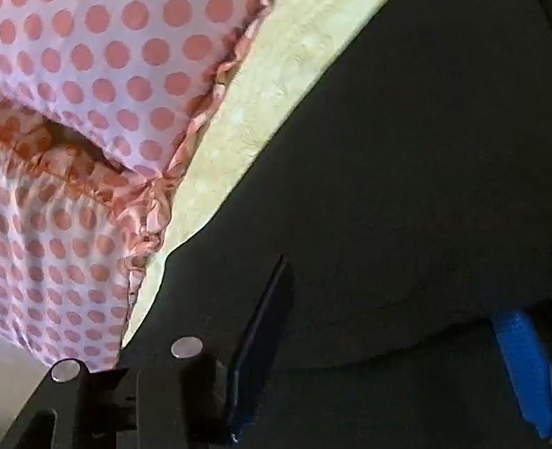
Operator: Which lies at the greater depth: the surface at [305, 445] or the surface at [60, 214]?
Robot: The surface at [60, 214], it's more distant.
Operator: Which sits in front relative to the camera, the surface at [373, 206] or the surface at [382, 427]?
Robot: Should be the surface at [382, 427].
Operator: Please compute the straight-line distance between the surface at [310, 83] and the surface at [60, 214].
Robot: approx 17.7in
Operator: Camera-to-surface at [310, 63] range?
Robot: It's 9.8in away.
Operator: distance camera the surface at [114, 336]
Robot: About 25.1in from the camera.
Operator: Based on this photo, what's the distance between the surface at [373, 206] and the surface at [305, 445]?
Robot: It comes to 4.2in.
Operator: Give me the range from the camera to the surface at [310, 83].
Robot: It's roughly 9.3in from the lens.
